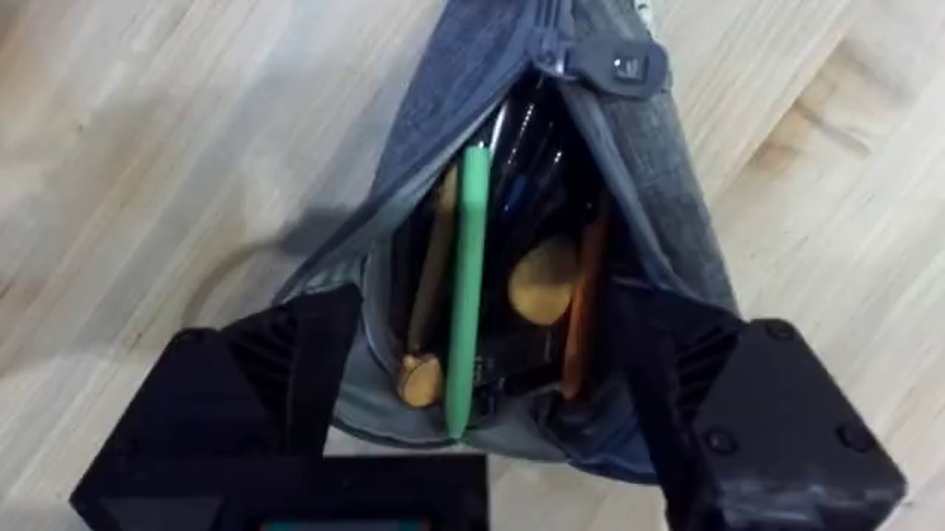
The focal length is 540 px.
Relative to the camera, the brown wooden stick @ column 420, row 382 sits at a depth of 21.3 centimeters.
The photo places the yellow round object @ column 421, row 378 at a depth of 21.3 centimeters.
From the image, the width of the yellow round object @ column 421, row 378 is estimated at 1.8 centimeters.
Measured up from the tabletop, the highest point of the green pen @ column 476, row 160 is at 5.3 centimeters.
